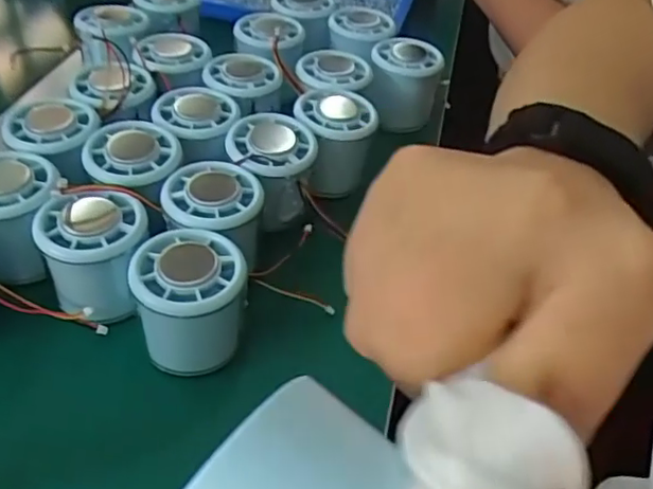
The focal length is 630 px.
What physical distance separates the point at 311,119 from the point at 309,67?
0.076 m

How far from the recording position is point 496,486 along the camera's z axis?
0.097 metres

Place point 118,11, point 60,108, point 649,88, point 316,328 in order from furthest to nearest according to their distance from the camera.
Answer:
1. point 118,11
2. point 60,108
3. point 316,328
4. point 649,88

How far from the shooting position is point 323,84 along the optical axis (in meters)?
0.461

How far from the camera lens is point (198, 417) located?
1.111ft

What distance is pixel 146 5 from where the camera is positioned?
53.6 centimetres

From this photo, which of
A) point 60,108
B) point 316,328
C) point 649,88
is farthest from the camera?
point 60,108

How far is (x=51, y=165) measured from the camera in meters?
0.360

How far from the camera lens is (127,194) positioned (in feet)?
1.134

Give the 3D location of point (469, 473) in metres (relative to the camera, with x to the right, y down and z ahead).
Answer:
(0.022, 0.035, 0.098)

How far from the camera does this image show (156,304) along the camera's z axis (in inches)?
11.69

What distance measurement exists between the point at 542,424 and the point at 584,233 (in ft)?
0.172

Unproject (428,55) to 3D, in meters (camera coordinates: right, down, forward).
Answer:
(0.080, -0.149, 0.500)

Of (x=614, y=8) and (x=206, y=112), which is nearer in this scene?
(x=614, y=8)

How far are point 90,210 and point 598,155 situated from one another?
25.3 cm

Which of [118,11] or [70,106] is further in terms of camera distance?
[118,11]

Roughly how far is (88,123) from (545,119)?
0.292m

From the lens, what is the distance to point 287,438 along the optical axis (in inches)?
4.15

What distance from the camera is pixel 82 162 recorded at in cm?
37.2

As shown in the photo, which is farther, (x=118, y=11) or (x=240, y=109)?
(x=118, y=11)

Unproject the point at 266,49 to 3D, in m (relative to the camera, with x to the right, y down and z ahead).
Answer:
(-0.047, -0.154, 0.496)

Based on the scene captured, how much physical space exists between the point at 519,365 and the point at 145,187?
28.8 centimetres

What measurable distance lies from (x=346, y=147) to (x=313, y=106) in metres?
0.040
